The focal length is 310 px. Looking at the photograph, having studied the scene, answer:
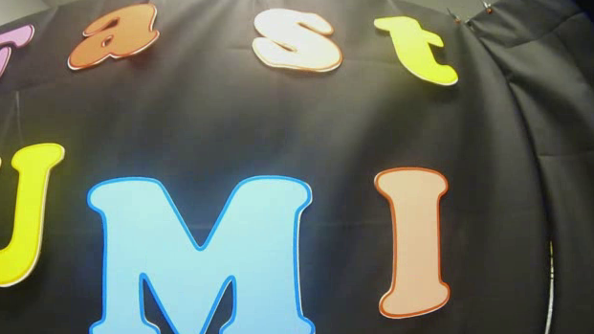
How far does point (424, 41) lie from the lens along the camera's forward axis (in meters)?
0.671

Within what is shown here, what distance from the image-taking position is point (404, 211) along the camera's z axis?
1.620ft

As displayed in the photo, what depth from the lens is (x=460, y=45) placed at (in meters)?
0.703

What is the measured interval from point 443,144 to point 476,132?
12.0cm

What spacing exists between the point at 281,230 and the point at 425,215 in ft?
0.852

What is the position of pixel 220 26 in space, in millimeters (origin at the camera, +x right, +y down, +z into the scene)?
(-146, -350, 571)

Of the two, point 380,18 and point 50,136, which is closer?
point 50,136

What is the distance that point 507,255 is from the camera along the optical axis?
1.656 ft

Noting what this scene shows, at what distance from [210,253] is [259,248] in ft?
0.232

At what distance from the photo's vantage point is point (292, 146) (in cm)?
49.1

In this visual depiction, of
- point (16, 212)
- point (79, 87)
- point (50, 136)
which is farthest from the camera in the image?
point (79, 87)

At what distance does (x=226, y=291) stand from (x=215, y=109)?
32.8cm

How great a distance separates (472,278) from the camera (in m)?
0.481

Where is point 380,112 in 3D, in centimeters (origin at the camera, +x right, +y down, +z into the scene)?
(15.5, -12.2, 55.4)

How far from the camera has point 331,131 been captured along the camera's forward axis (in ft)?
1.694

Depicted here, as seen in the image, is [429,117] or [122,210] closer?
[122,210]

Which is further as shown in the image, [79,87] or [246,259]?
[79,87]

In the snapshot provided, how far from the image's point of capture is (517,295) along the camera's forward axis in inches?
18.81

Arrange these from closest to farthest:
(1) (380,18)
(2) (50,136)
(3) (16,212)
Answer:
1. (3) (16,212)
2. (2) (50,136)
3. (1) (380,18)

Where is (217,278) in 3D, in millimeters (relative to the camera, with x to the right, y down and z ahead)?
(-111, 173, 387)

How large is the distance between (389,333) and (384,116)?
43.5 centimetres

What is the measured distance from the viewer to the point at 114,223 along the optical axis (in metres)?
0.386

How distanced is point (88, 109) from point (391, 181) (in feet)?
1.818
